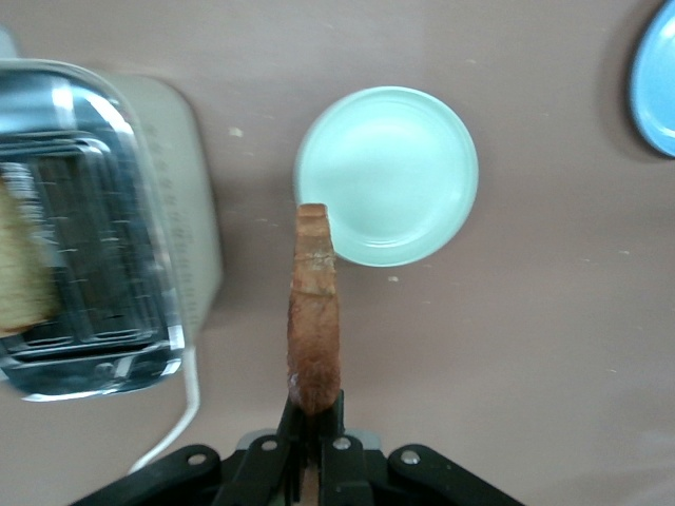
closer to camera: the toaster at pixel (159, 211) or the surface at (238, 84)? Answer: Should be the toaster at pixel (159, 211).
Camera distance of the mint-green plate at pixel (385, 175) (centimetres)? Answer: Roughly 46.8cm.
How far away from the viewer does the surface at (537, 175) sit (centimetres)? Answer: 49.2cm from the camera.
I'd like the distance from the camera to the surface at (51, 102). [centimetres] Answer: The depth is 25.5cm.
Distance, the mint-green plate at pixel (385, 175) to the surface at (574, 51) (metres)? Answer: The distance is about 0.247m.
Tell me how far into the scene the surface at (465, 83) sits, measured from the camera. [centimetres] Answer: Depth: 44.8cm.
